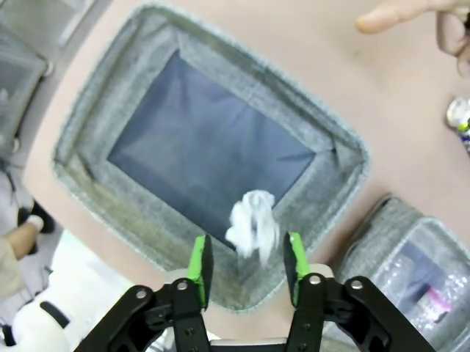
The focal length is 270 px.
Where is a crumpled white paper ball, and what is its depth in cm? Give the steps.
Position in the image: (251, 221)
Edges: (245, 257), (267, 191)
Size in the image = sqrt((267 - 245)**2 + (257 - 191)**2) = 70 px
True size ~ 8.4 cm
Distance = focal length * true size / size in the image = 270 * 8.4 / 70 = 32.4 cm
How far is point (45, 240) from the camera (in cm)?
132.2
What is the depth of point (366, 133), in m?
0.301
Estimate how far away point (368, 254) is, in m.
0.257
